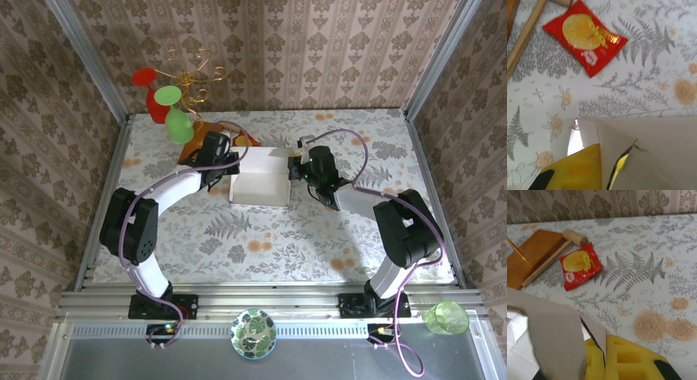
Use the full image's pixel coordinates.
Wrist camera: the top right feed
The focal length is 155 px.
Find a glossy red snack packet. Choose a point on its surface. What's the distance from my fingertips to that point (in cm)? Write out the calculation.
Where the fingertips would meet: at (603, 151), depth: about 9.4 cm
Glossy red snack packet: at (585, 37), depth: about 21.7 cm
Ahead = object depth - fingertip depth = 21.7 - 9.4 = 12.3 cm
Right of the fingertips: about -2.3 cm
Down from the fingertips: about -11.5 cm
Total distance = sqrt(ahead^2 + right^2 + down^2) = sqrt(12.3^2 + (-2.3)^2 + (-11.5)^2) = 17.0 cm
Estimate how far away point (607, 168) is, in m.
0.064
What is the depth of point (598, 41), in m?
0.229
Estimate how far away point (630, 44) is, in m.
0.259
